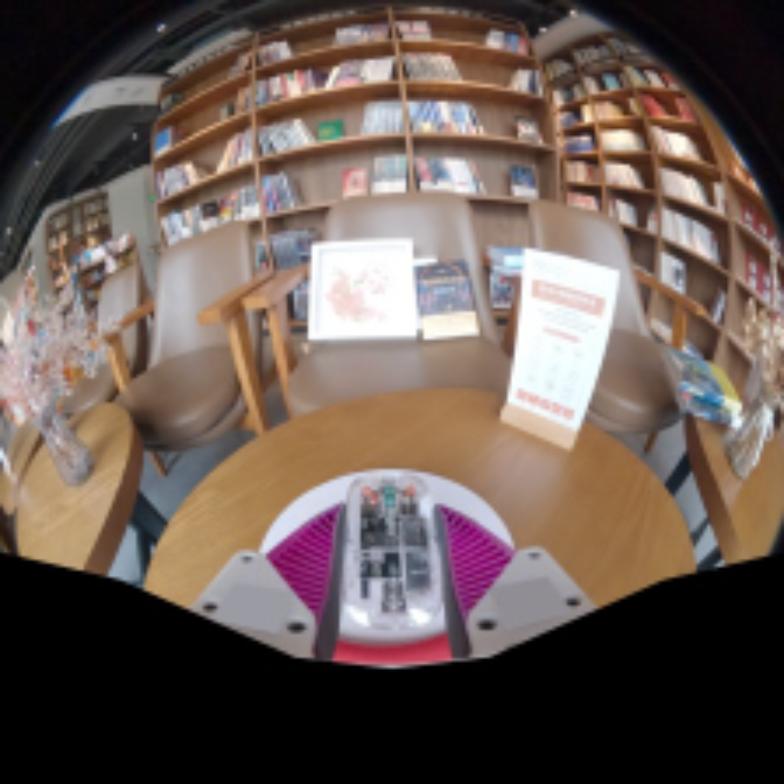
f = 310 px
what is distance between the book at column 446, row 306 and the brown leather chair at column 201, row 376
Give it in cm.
Roughly 71.9 centimeters.
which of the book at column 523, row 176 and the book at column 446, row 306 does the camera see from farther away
The book at column 523, row 176 is farther.
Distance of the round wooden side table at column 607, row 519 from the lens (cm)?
That's 24.3 centimeters.
